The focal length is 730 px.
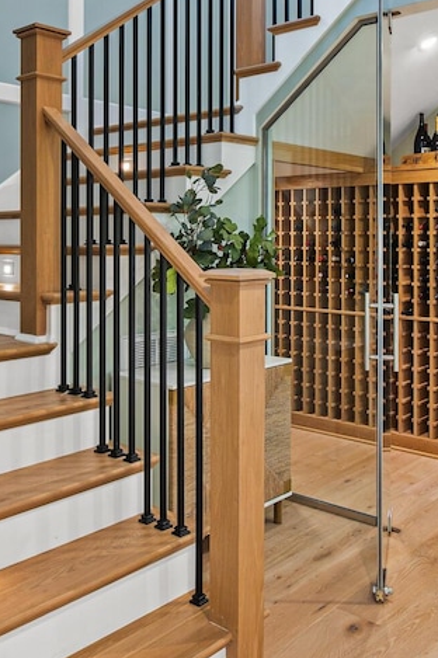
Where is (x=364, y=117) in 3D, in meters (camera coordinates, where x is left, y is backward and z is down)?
(-0.57, -2.77, -0.84)

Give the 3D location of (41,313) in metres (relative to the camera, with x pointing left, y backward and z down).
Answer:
(0.63, -2.66, -0.06)

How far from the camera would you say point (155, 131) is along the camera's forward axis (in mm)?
4196

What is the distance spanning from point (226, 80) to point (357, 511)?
2686 millimetres

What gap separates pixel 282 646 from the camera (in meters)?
2.36

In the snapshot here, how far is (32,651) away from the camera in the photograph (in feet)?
6.16

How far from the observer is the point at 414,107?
431 cm

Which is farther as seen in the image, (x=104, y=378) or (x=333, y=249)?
(x=333, y=249)

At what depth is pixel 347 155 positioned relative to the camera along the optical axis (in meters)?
2.89

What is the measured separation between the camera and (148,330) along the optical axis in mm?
2339

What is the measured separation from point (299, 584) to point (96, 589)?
3.30 ft

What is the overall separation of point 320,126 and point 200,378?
1539 millimetres

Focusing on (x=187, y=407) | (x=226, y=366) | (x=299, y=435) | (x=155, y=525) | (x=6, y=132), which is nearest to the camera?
(x=226, y=366)

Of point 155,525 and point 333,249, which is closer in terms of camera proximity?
point 155,525

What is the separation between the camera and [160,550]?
2.17 meters

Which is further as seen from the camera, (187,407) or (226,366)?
(187,407)

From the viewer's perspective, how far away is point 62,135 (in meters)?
2.54

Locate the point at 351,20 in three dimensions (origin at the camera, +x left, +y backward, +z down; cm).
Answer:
(-60, -312, -139)

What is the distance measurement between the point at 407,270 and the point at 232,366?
2678mm

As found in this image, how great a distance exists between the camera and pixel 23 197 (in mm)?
2664

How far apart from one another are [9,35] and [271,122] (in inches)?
65.0

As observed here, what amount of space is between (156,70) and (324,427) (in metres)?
2.63

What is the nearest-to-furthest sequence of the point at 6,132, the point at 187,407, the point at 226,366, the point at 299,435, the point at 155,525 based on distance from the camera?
the point at 226,366 < the point at 155,525 < the point at 187,407 < the point at 299,435 < the point at 6,132
